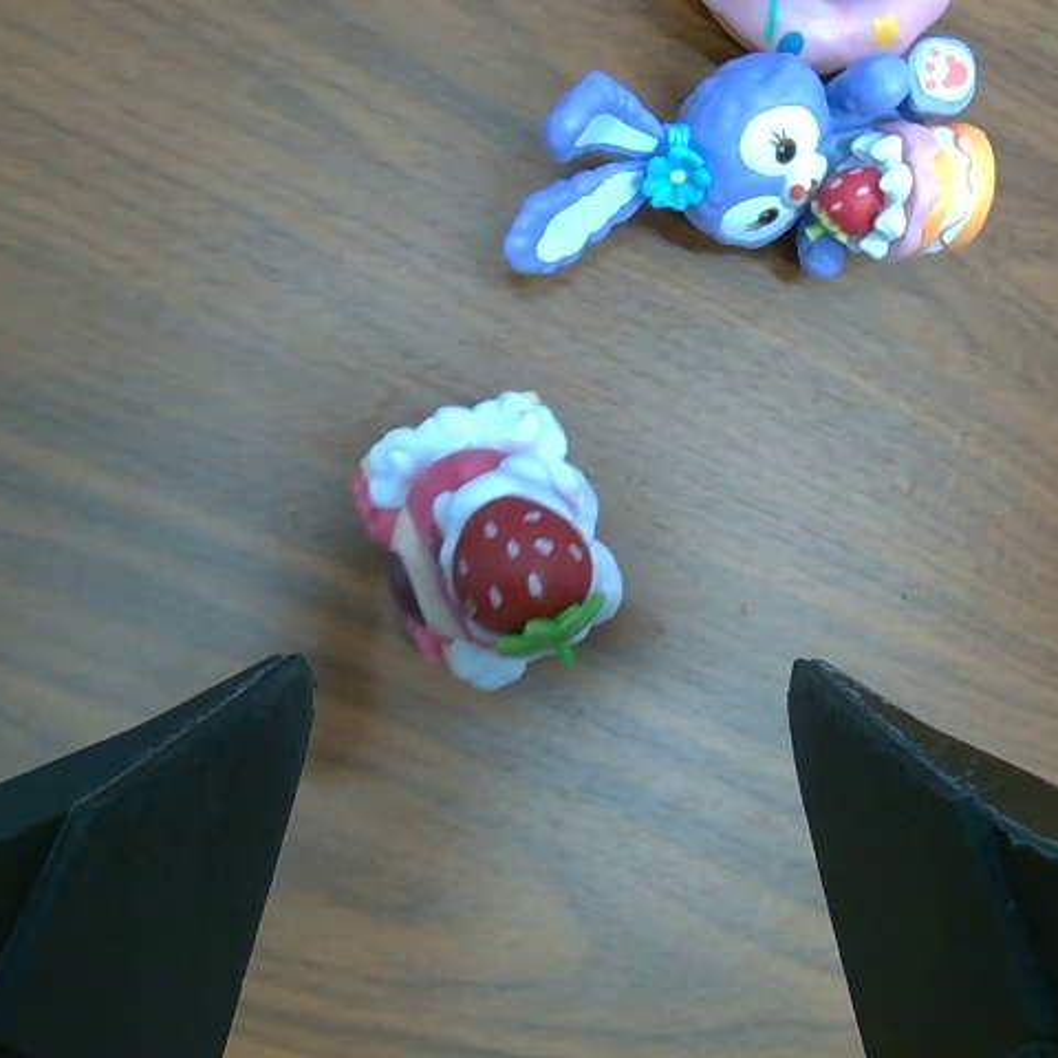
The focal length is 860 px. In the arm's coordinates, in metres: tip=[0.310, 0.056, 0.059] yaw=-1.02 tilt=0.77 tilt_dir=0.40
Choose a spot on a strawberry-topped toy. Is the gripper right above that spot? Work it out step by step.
Strawberry-topped toy: at (490, 541)
Spot straight below the gripper: (526, 625)
Offset right in the image ~ -0.010 m
Offset up in the image ~ 0.025 m
Image right, in the arm's axes = (cos(yaw), sin(yaw)) = (cos(-1.02), sin(-1.02)) = (0.523, -0.852)
Image up, in the arm's axes = (-sin(yaw), cos(yaw)) = (0.852, 0.523)
Move = offset right * image right + offset up * image up = -0.010 * (0.523, -0.852) + 0.025 * (0.852, 0.523) = (0.016, 0.022) m
Goal = tip + move = (0.310, 0.056) + (0.016, 0.022) = (0.326, 0.078) m
Length of the move = sqrt(0.016**2 + 0.022**2) = 0.027 m
Lined up (within 0.02 m)? 0.027 >= 0.02, so no
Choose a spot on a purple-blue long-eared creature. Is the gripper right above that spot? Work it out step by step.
Purple-blue long-eared creature: at (726, 166)
Spot straight below the gripper: (526, 625)
Offset right in the image ~ 0.036 m
Offset up in the image ~ 0.093 m
Image right, in the arm's axes = (cos(yaw), sin(yaw)) = (cos(-1.02), sin(-1.02)) = (0.523, -0.852)
Image up, in the arm's axes = (-sin(yaw), cos(yaw)) = (0.852, 0.523)
Move = offset right * image right + offset up * image up = 0.036 * (0.523, -0.852) + 0.093 * (0.852, 0.523) = (0.098, 0.018) m
Goal = tip + move = (0.310, 0.056) + (0.098, 0.018) = (0.408, 0.074) m
Length of the move = sqrt(0.098**2 + 0.018**2) = 0.100 m
Lined up (within 0.02 m)? 0.100 >= 0.02, so no
